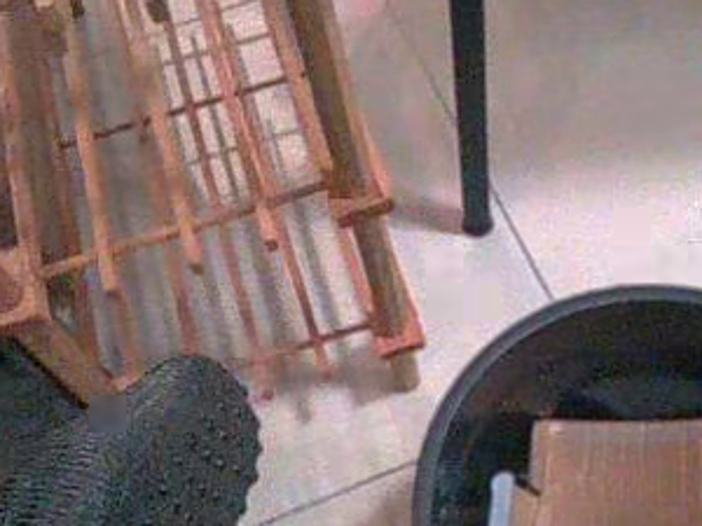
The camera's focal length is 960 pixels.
### How far away from the viewer does the spot at pixel (76,433) sit? (in centimeters)
8.2

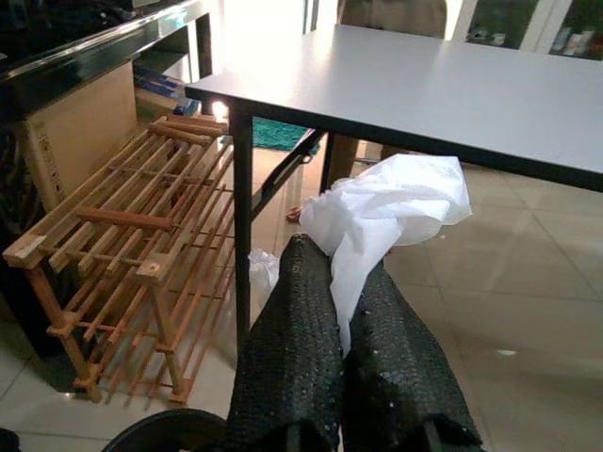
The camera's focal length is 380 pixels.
### How far away from the viewer does the spot at pixel (136,173) sit? (in centimeters)
76.5

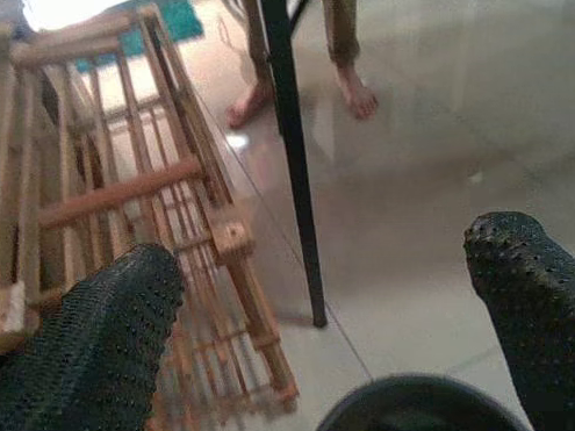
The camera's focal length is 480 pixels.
### How far away from the viewer does the spot at pixel (162,332) sit? (in centimeters)
9.2

